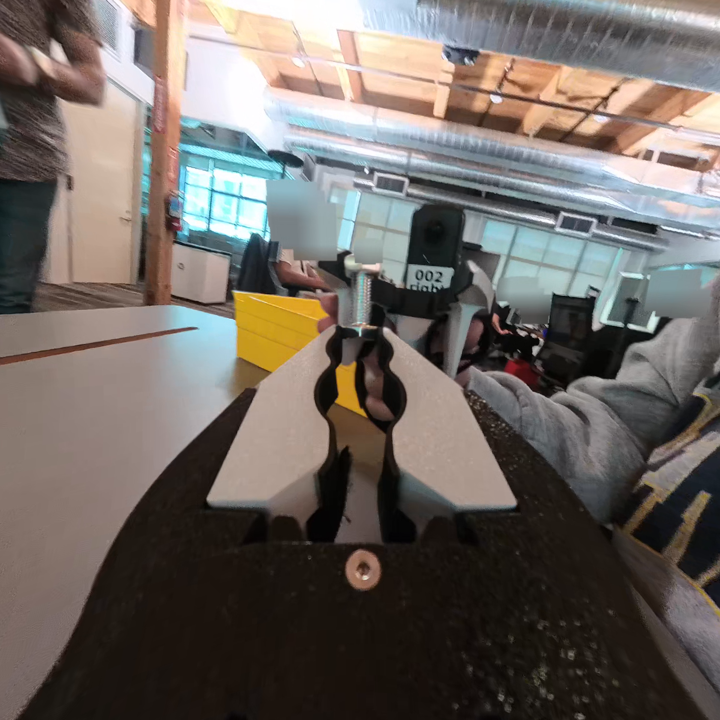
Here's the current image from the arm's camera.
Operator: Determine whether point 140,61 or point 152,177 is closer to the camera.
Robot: Point 152,177.
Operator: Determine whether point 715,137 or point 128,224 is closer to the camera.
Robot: Point 715,137.
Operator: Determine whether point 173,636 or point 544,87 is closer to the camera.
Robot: Point 173,636.
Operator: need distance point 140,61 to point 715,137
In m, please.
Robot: 6.6m.
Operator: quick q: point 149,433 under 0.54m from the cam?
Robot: Yes.
